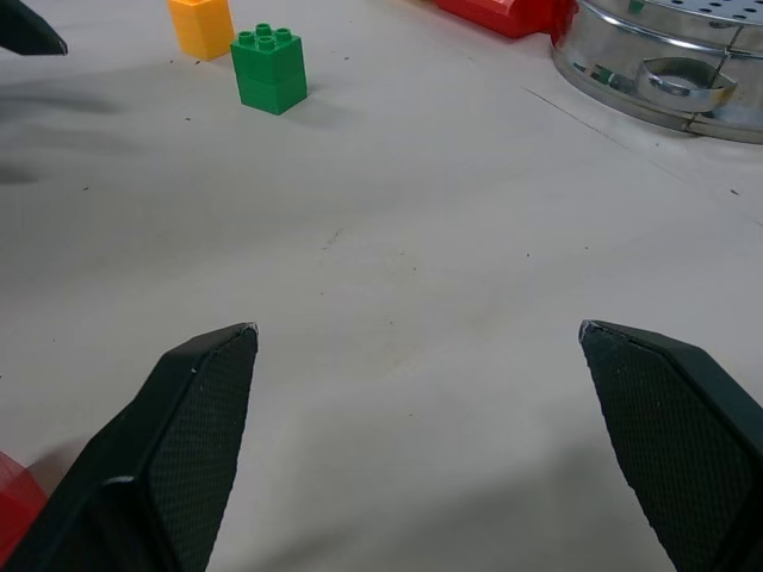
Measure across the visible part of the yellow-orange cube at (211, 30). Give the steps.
Physical span ≈ 4.2 cm
Endpoints: (174, 30), (234, 30)
Span in the image = 234 − 174 = 60 px
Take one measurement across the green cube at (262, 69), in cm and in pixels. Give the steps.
Physical span ≈ 4.2 cm
Endpoints: (235, 73), (304, 65)
Span in the image = √((304 − 235)² + (73 − 65)²) = 69 px
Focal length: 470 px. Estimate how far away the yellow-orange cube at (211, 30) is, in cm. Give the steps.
Depth = focal length × physical span / span in the image = 470 × 4.2 / 60 = 32.9 cm
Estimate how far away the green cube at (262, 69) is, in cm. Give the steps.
Depth = focal length × physical span / span in the image = 470 × 4.2 / 69 = 28.6 cm
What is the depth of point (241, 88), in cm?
29.4
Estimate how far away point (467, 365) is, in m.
0.168
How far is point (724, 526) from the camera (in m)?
0.061
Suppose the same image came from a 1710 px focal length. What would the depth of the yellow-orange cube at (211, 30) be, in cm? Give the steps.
Depth = focal length × physical span / span in the image = 1710 × 4.2 / 60 = 119.7 cm
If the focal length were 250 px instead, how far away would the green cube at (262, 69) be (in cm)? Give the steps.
Depth = focal length × physical span / span in the image = 250 × 4.2 / 69 = 15.2 cm
